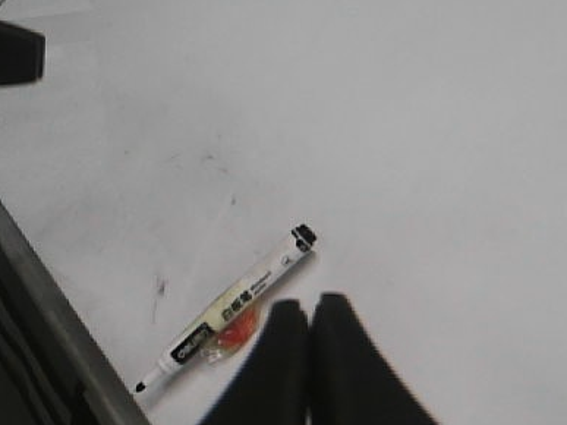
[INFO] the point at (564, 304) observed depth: 0.34 meters
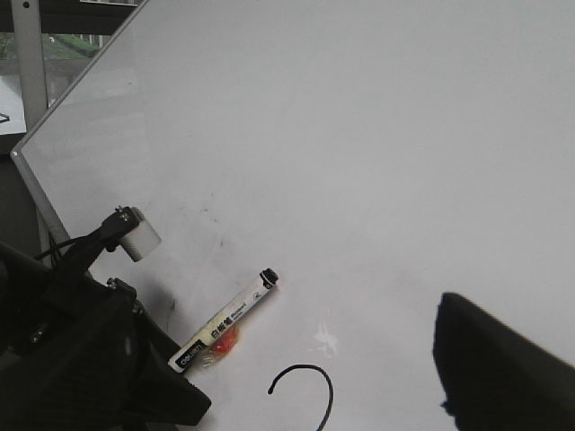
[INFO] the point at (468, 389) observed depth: 0.09 meters
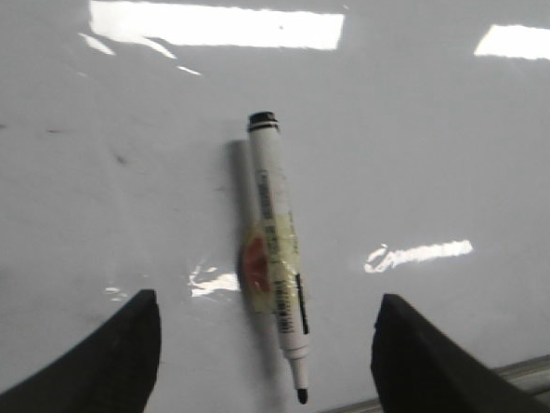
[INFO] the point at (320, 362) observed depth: 0.24 meters
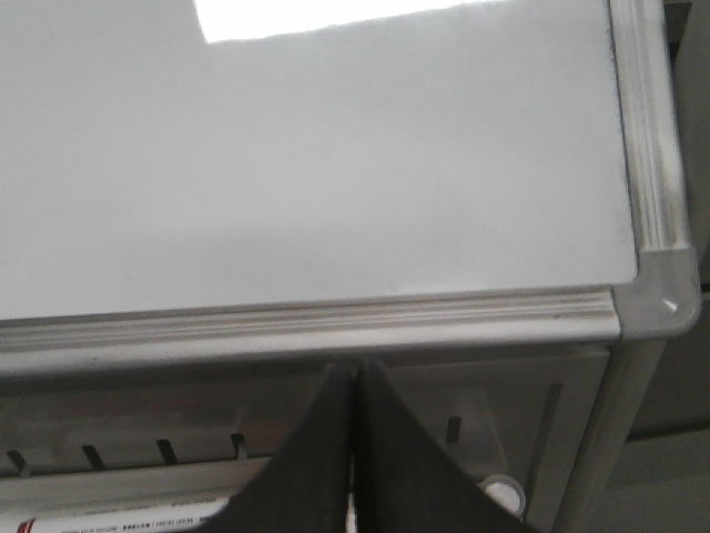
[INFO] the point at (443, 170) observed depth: 0.20 meters
